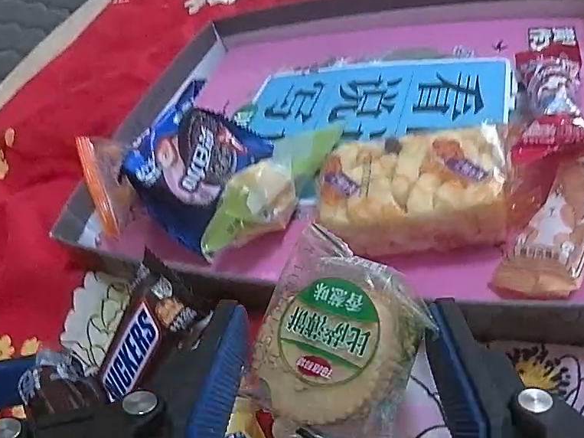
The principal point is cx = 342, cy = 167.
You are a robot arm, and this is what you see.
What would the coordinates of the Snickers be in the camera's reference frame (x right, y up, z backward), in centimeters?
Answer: [-9.3, -7.2, -18.7]
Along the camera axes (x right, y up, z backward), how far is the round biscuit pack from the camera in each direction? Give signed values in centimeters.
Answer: [0.0, -3.9, -10.4]
